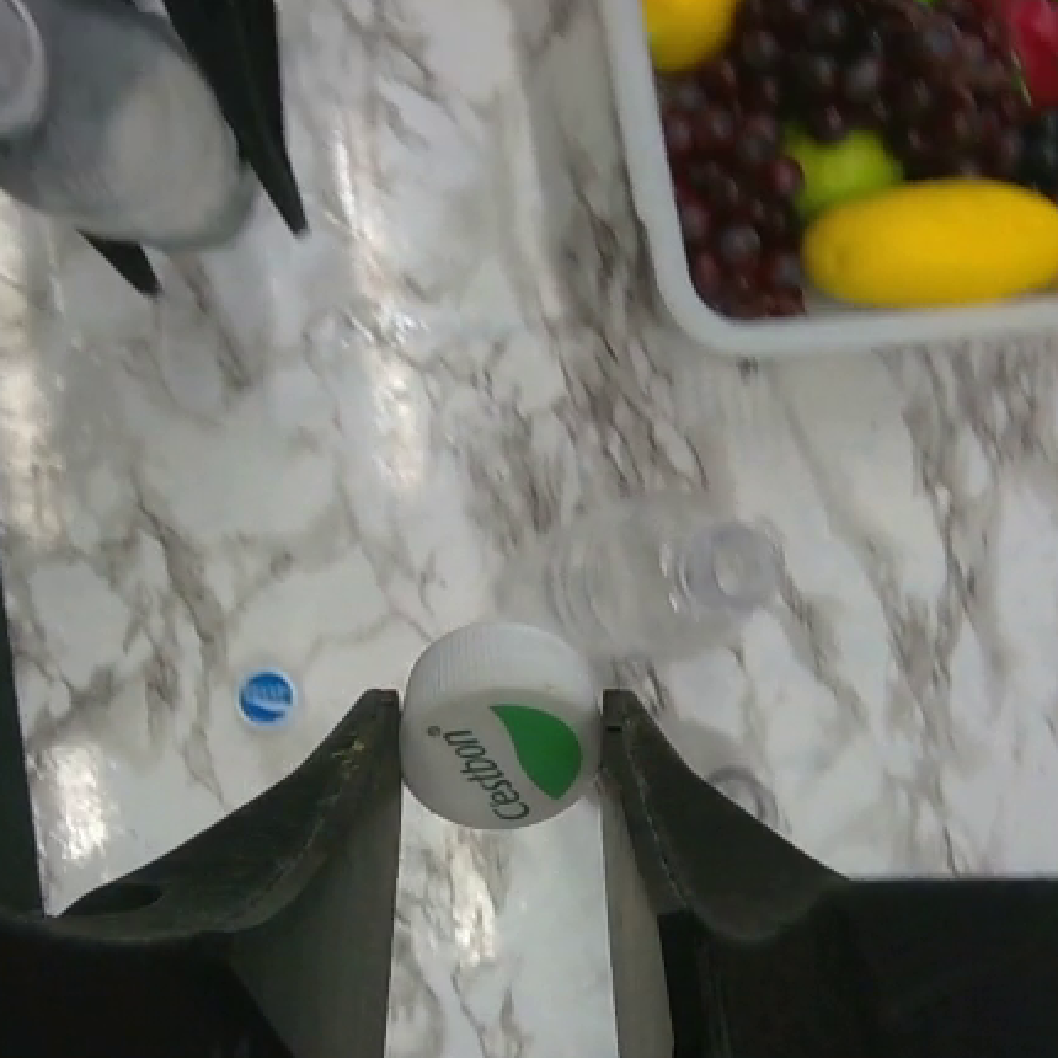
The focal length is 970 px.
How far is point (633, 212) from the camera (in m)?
0.51
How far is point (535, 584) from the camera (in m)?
0.49
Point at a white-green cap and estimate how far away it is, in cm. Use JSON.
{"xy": [503, 729], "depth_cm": 14.3}
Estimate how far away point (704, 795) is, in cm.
10.0
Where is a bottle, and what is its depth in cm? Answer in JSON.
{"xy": [663, 576], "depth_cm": 51.1}
